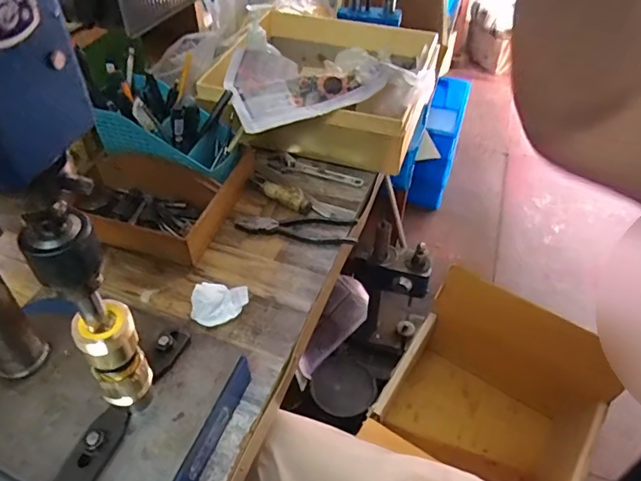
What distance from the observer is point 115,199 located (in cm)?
65.7

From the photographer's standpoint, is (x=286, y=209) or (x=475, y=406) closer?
(x=286, y=209)

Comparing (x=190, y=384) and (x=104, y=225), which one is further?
(x=104, y=225)

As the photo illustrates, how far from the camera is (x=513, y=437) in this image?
97.0cm

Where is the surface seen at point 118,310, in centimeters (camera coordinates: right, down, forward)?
(-15.1, 5.2, 36.8)

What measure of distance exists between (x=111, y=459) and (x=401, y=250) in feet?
2.68

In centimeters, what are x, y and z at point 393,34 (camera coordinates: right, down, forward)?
(12.6, -35.5, 85.8)

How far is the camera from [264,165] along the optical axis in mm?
734

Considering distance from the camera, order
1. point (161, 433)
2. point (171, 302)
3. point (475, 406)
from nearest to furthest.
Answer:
point (161, 433) → point (171, 302) → point (475, 406)

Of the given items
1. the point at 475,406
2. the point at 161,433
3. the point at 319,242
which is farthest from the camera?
the point at 475,406

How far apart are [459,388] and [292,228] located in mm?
577

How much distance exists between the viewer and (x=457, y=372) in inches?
40.70

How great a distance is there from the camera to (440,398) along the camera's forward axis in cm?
100.4

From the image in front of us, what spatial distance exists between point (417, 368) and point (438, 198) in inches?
33.20

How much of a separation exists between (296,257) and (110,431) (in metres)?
0.29

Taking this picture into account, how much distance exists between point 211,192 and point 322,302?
201mm

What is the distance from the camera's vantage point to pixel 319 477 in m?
0.57

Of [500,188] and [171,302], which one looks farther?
[500,188]

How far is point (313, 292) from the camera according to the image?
587 mm

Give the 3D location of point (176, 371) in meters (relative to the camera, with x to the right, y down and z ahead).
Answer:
(-0.133, 0.121, 0.456)

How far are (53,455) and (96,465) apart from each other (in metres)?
0.04

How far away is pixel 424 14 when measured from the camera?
1.41m

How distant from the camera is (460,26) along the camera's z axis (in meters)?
2.55
